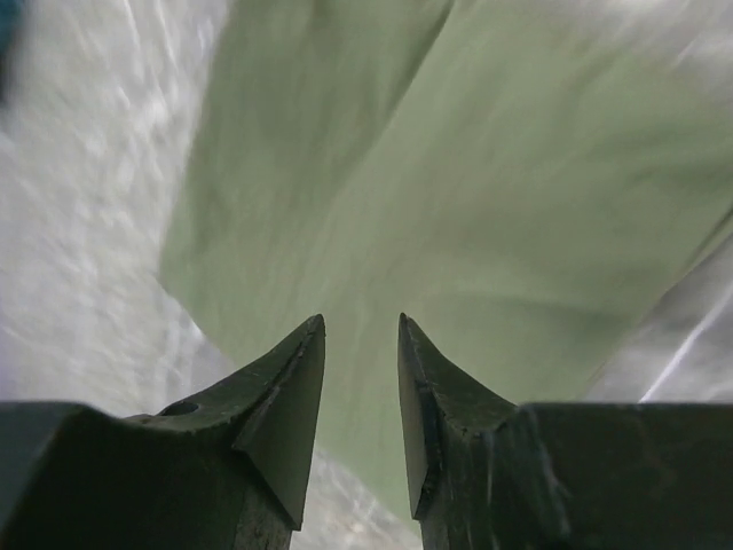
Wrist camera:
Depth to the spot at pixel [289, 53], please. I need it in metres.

Around 0.246 metres.

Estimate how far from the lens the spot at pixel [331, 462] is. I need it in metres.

Looks like 0.291 metres.

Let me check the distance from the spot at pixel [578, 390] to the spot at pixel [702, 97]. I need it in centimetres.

Straight line: 12.5 centimetres.

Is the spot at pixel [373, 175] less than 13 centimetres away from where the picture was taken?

Nope

